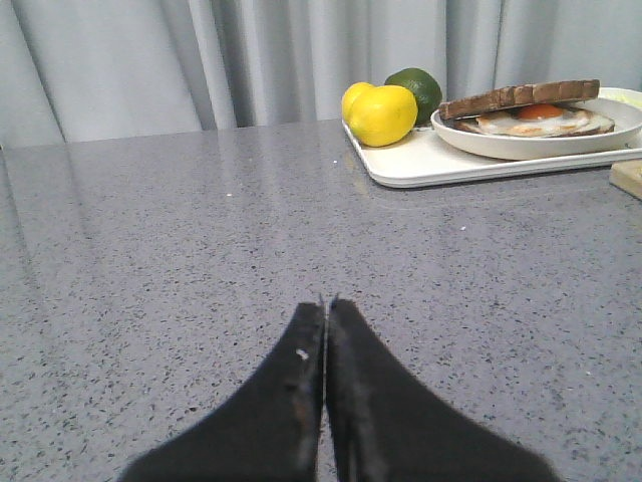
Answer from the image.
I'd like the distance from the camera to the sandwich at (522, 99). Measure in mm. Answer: It's about 458 mm away.
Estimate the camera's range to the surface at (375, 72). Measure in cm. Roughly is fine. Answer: Maybe 72 cm.
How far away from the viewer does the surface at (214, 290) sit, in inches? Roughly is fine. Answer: I'd estimate 12 in.
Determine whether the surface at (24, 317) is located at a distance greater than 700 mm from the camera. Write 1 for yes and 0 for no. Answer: 0
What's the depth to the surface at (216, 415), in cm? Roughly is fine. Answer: Close to 7 cm.
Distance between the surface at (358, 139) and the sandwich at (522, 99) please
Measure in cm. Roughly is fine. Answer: Around 16 cm.
